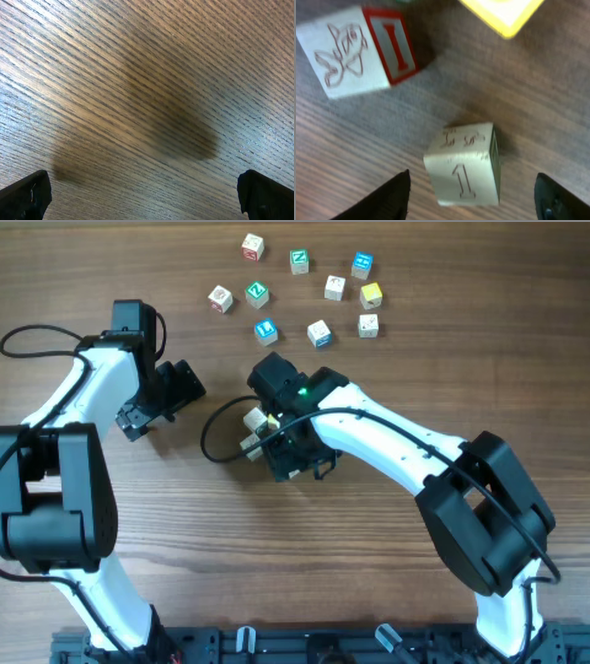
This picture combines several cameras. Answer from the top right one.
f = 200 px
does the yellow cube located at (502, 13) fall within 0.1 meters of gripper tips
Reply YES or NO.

YES.

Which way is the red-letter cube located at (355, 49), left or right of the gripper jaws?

Left.

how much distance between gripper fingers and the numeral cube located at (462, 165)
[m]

0.016 meters.

